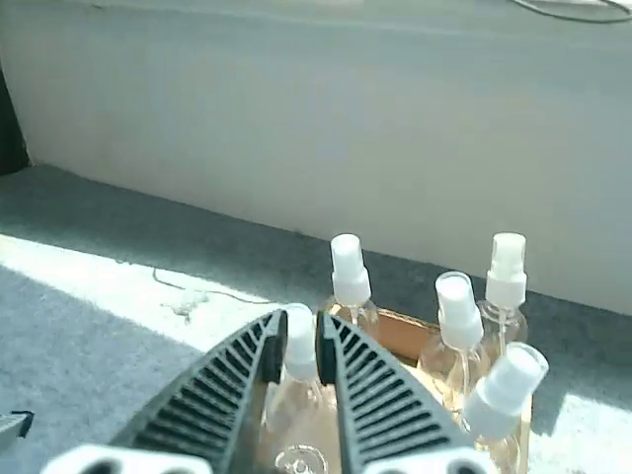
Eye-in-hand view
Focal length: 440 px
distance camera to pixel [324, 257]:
20 in.
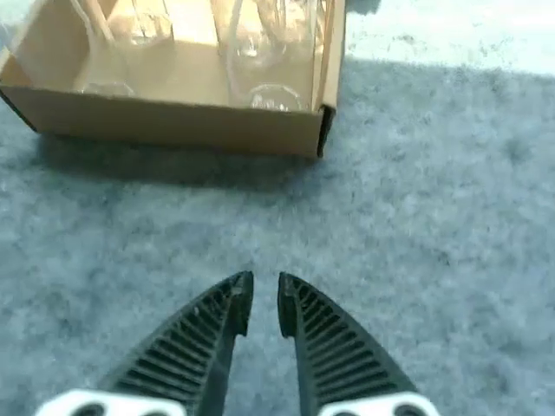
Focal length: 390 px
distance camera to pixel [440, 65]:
9 in.
